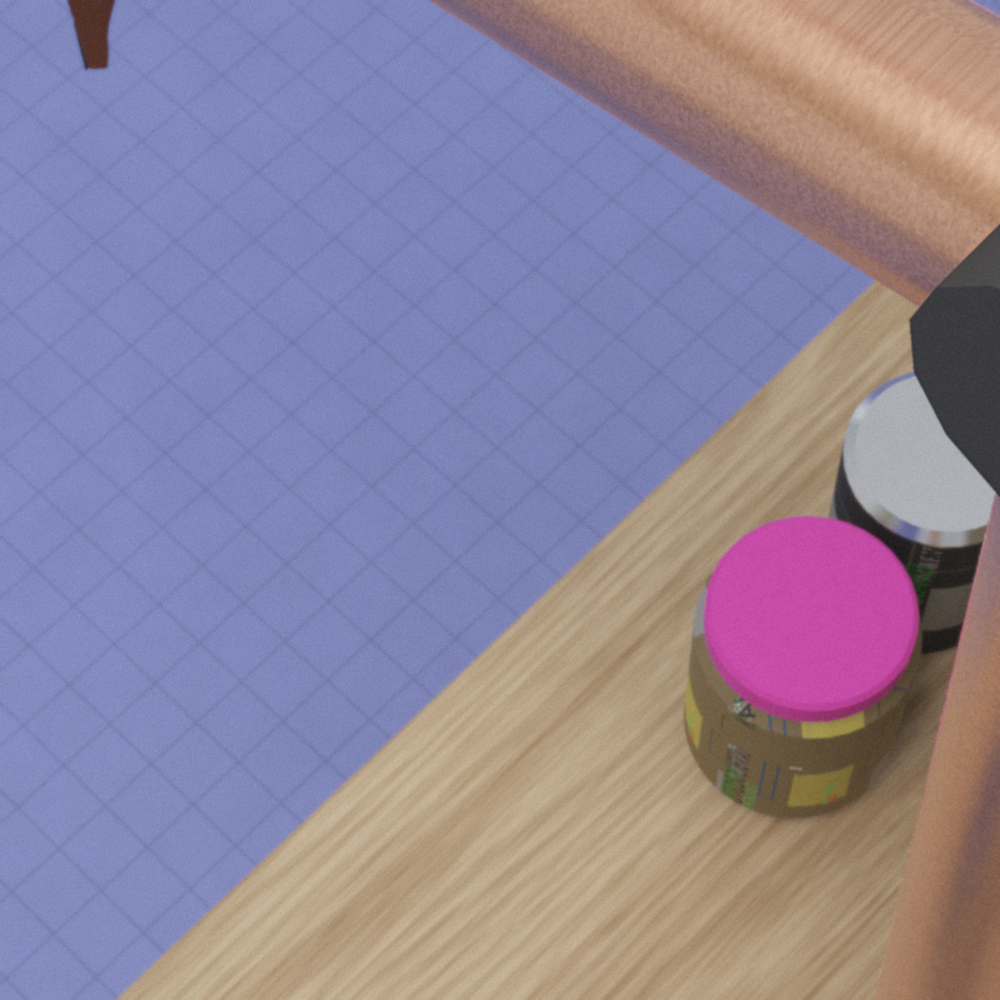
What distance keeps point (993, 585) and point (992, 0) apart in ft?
5.423

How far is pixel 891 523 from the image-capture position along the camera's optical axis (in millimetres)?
1019

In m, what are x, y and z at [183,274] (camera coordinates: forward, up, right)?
(2.043, 0.166, -0.233)

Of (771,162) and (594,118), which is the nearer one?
(771,162)

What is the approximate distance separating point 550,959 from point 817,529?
0.643ft

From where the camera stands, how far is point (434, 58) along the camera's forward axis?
2.124 m

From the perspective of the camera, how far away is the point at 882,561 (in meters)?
1.008

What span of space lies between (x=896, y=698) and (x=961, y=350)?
1.796 feet

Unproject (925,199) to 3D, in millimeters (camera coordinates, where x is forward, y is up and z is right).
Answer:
(478, 52, 73)

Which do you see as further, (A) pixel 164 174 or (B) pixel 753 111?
(A) pixel 164 174

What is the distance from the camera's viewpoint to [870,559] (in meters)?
1.009

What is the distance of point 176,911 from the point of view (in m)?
1.827

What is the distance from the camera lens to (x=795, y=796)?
1.054 metres

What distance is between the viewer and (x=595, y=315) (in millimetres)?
2022

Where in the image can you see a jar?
[800,666]

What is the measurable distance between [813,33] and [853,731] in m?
0.542

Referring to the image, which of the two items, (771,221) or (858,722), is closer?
(858,722)

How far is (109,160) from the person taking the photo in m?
2.088
